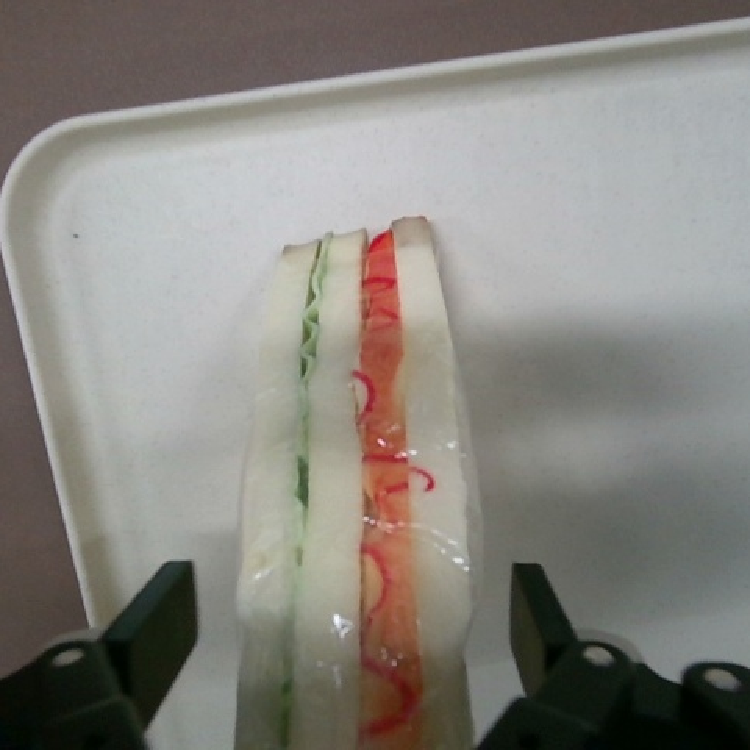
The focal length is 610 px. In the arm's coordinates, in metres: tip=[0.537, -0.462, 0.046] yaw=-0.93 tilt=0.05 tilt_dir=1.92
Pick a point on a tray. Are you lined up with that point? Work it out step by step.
Tray: pixel (680, 314)
Spot straight below the gripper: (357, 577)
Offset right in the picture ≈ 0.098 m
Offset up in the picture ≈ 0.068 m
Picture right, in the arm's axes = (cos(yaw), sin(yaw)) = (cos(-0.93), sin(-0.93)) = (0.598, -0.802)
Picture up, in the arm's axes = (-sin(yaw), cos(yaw)) = (0.802, 0.598)
Move = offset right × picture right + offset up × picture up = 0.098 × (0.598, -0.802) + 0.068 × (0.802, 0.598) = (0.113, -0.038) m
New position = tip + move = (0.537, -0.462) + (0.113, -0.038) = (0.650, -0.500) m
Length of the move = √(0.113² + (-0.038)²) = 0.119 m
Lined up (within 0.02 m)? 0.119 ≥ 0.02, so no
